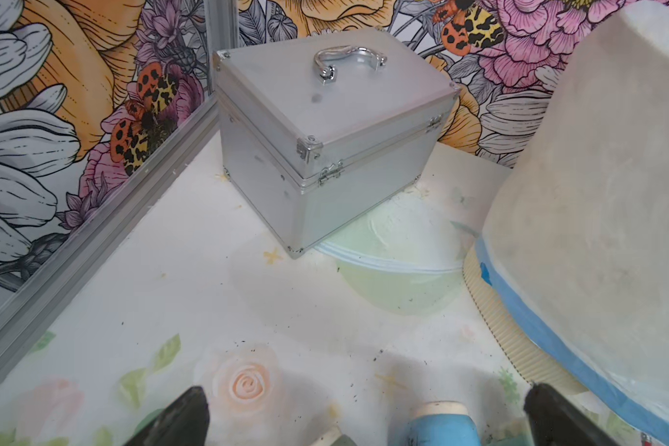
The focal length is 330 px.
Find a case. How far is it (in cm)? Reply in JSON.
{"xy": [336, 107], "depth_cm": 32.4}
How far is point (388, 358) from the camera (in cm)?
35.2
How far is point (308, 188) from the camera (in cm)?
31.3
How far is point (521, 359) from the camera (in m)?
0.372
